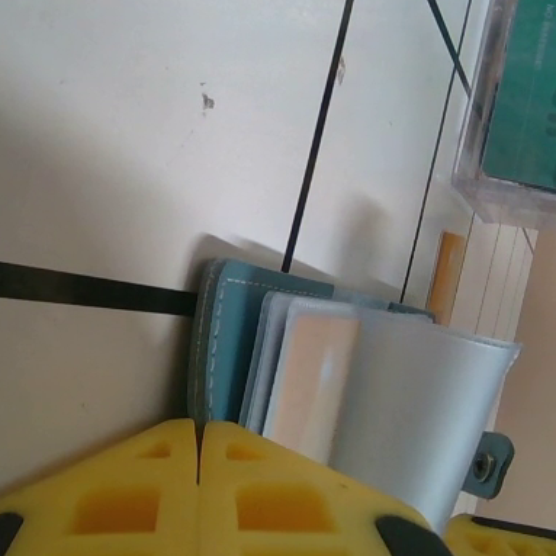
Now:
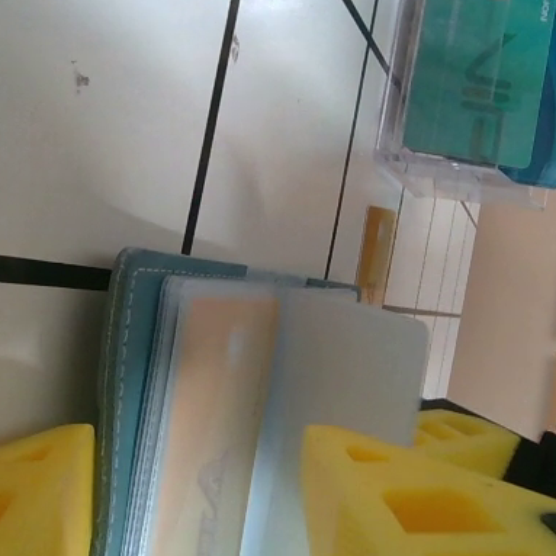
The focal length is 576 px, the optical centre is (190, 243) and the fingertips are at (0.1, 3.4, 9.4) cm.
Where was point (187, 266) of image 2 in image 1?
[279, 281]
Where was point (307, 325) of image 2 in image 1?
[385, 348]
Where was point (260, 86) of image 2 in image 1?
[360, 109]
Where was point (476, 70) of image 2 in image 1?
out of view
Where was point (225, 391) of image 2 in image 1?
[315, 410]
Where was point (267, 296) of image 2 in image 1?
[352, 317]
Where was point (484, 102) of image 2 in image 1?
out of view
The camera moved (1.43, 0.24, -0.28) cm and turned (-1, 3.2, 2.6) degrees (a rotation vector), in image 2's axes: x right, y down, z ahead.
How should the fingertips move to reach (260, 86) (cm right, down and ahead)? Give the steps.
Match in image 1: (360, 109)
Lens distortion: small
With the camera's turn undone = (360, 109) rotated by (1, -3.2, -2.6) degrees = (320, 94)
Disparity in x = 320 - 260 = 60 px
Pixels from centre = 320 - 190 = 130 px
Depth = (focal length × move right - pixels from centre × move ahead) / disparity = (576 × 1.43 - 130 × (-0.28)) / 60 = (823.68 - (-36.4)) / 60 = 860.08 / 60 = 14.3 cm
Right of the camera = (x - centre x) × depth / focal length = (260 - 190) × 14.3 / 576 = 1.7 cm
Down from the camera = (y - centre y) × depth / focal length = (86 - 243) × 14.3 / 576 = -3.9 cm
Offset = (right, down, depth) - fingertips = (1.7, -3.9, 14.3) - (0.1, 3.4, 9.4) = (1.6, -7.3, 4.9) cm
Is that point where the fingertips would close? no
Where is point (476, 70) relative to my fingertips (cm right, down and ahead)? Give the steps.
Match in image 1: out of view, so can't triangulate
Depth ≈ 22.4 cm
Right of the camera ≈ 11.3 cm
Down from the camera ≈ -6.8 cm
Offset = (right, down, depth) - fingertips = (11.3, -6.8, 22.4) - (0.1, 3.4, 9.4) = (11.2, -10.2, 13.0) cm
Is that point where the fingertips would close? no
